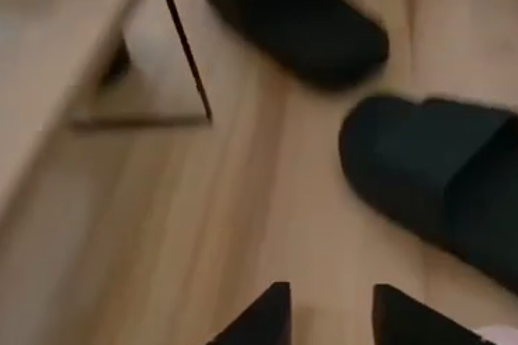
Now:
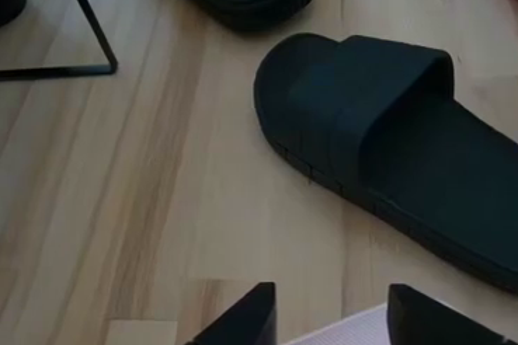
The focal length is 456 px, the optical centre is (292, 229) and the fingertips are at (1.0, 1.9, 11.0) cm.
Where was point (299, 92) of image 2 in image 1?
[384, 149]
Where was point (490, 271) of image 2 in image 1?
out of view
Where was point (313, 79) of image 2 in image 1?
[398, 135]
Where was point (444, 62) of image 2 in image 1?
[515, 122]
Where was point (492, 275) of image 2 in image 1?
out of view
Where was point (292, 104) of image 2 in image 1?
[378, 159]
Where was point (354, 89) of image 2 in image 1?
[436, 145]
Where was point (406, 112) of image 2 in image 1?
[481, 165]
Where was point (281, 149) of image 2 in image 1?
[364, 194]
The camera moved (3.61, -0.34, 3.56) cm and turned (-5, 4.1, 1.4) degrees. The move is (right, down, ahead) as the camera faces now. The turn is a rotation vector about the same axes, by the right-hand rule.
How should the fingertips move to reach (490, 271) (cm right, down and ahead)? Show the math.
In image 1: out of view, so can't triangulate
Estimated depth ≈ 23.9 cm
Right of the camera = (x − centre x) × depth / focal length = (490 − 292) × 23.9 / 456 = 10.4 cm
Down from the camera = (y − centre y) × depth / focal length = (271 − 229) × 23.9 / 456 = 2.2 cm
Offset = (right, down, depth) − fingertips = (10.4, 2.2, 23.9) − (1.0, 1.9, 11.0) = (9.4, 0.3, 12.9) cm
Between the fingers? no
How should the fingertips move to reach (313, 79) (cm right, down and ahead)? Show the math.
In image 1: (398, 135)
Lens distortion: small
With the camera's turn undone = (398, 135) rotated by (5, -4.1, -1.4) degrees = (363, 92)
Shift in x = 363 − 313 = 50 px
Pixels from centre = 363 − 292 = 71 px
Depth = (focal length × move right − pixels from centre × move ahead) / shift = (456 × 3.61 − 71 × 3.56) / 50 = (1646.16 − 252.76) / 50 = 1393.4 / 50 = 27.9 cm
Right of the camera = (x − centre x) × depth / focal length = (313 − 292) × 27.9 / 456 = 1.3 cm
Down from the camera = (y − centre y) × depth / focal length = (79 − 229) × 27.9 / 456 = -9.2 cm
Offset = (right, down, depth) − fingertips = (1.3, -9.2, 27.9) − (1.0, 1.9, 11.0) = (0.3, -11.1, 16.9) cm
Between the fingers? no
